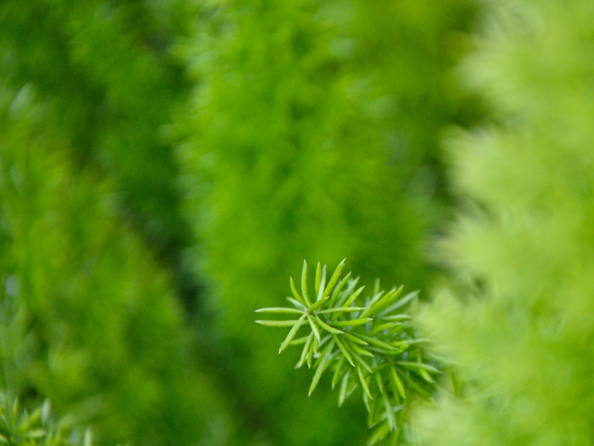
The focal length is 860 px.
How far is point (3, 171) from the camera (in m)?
0.29
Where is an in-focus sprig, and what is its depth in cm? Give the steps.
Pixel: (360, 346)
Edges: (292, 279), (410, 400)
Apparent size = √((410 - 292)² + (400 - 279)²) = 169 px
Real size ≈ 4.2 cm
Depth = focal length × real size / apparent size = 860 × 4.2 / 169 = 21.4 cm
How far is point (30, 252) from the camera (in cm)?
28.9
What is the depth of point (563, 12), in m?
0.24
